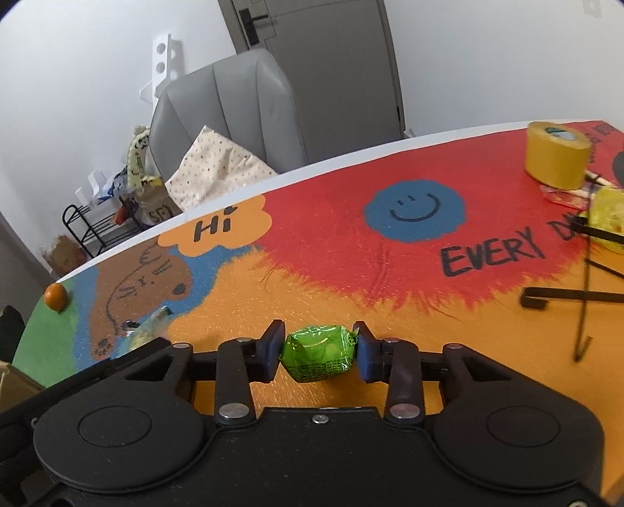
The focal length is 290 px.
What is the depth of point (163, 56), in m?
1.143
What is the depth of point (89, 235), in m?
1.823
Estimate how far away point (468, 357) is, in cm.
8.3
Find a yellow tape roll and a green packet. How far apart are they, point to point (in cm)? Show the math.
Yellow tape roll: at (557, 150), depth ≈ 20.5 cm
Green packet: at (315, 353), depth ≈ 12.7 cm
Difference in the image plane ≈ 28.4 cm
Depth difference = 20.5 - 12.7 = 7.8 cm
Straight-line distance = √(difference in the image plane² + depth difference²) = √(28.4² + 7.8²) = 29.5 cm
